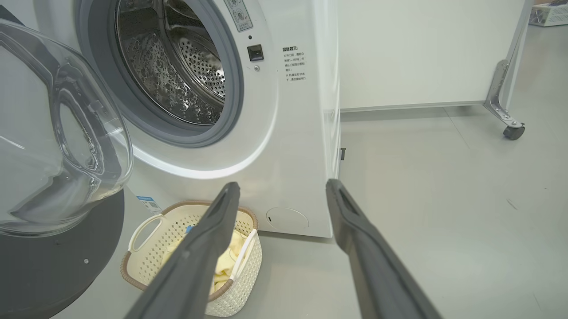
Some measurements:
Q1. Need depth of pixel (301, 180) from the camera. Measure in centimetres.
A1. 46.8 centimetres

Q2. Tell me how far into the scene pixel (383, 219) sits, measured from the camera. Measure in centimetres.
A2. 63.7 centimetres

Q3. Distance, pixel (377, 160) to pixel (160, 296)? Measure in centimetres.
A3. 88.2 centimetres

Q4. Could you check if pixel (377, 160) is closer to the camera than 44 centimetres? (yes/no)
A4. no

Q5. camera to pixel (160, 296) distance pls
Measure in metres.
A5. 0.058 metres

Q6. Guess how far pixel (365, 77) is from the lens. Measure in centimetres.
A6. 92.4 centimetres

